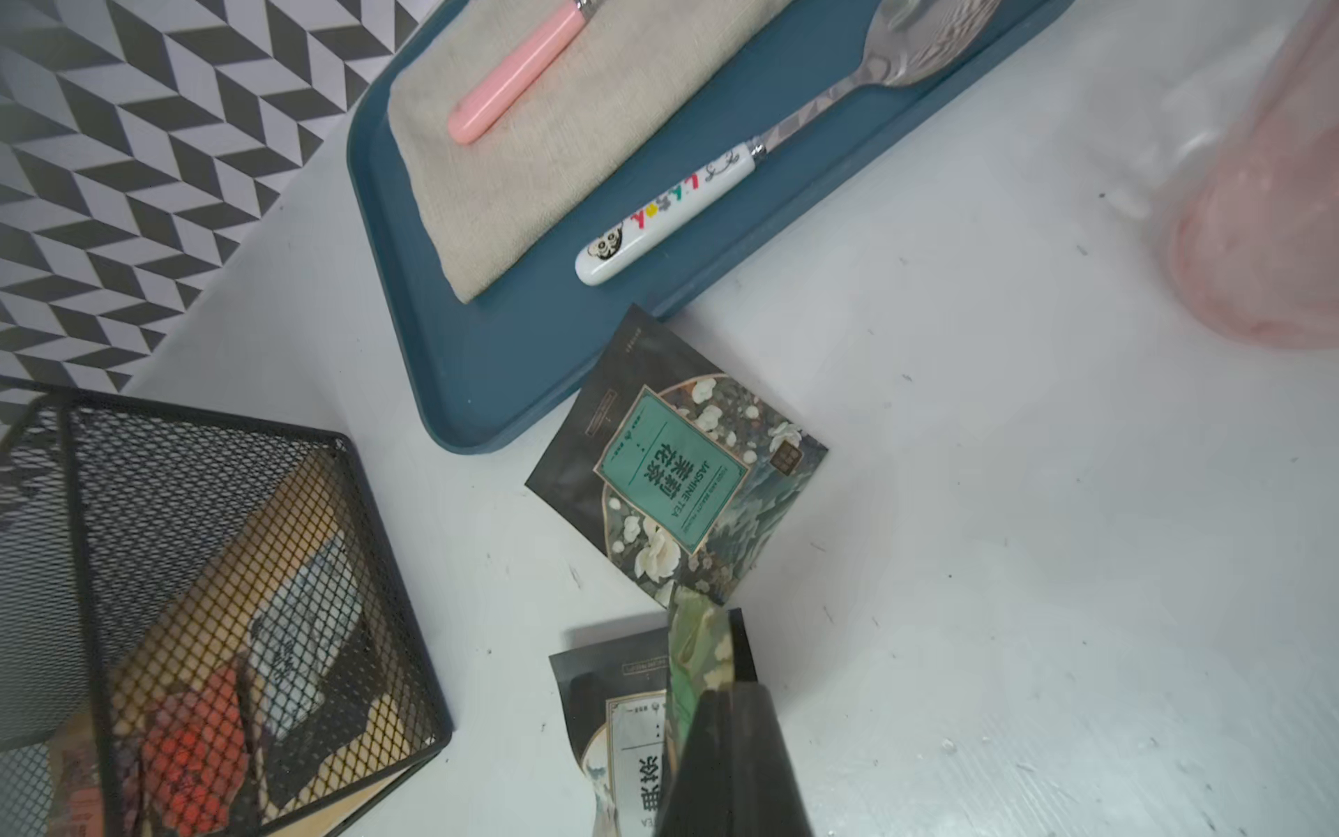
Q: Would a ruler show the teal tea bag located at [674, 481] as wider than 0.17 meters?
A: no
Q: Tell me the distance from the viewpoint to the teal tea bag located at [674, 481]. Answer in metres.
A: approximately 0.177 meters
